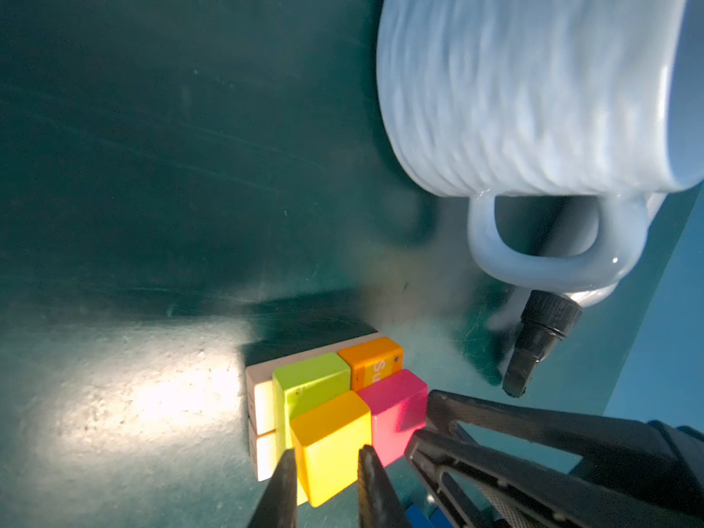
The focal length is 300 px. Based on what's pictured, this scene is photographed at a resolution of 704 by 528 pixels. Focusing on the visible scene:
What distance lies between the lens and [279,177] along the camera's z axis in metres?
0.115

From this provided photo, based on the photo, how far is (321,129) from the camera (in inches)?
4.74

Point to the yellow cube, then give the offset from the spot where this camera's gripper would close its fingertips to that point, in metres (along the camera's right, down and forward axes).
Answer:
(328,429), offset (0.000, 0.000, 0.019)

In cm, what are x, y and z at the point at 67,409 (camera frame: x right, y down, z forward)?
(-9.9, 4.7, 9.0)

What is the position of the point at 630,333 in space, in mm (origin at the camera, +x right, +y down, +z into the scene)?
(370, 89, 424)

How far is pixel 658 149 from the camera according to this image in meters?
0.078

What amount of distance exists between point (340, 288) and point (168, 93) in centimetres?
9.5

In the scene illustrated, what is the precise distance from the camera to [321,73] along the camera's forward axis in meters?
0.116

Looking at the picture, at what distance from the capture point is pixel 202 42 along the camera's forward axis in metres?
0.093

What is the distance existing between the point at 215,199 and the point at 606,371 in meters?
0.521

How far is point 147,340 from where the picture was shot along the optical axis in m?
0.101

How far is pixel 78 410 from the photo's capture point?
0.092 meters

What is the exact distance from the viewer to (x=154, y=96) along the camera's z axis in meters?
0.089

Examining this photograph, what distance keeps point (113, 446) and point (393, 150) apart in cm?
15.7

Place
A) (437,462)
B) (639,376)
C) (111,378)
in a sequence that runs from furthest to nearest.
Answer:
(639,376) > (437,462) > (111,378)

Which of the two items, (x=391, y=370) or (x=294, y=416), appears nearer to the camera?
(x=294, y=416)

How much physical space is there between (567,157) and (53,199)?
5.70 inches

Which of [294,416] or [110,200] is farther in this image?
[294,416]
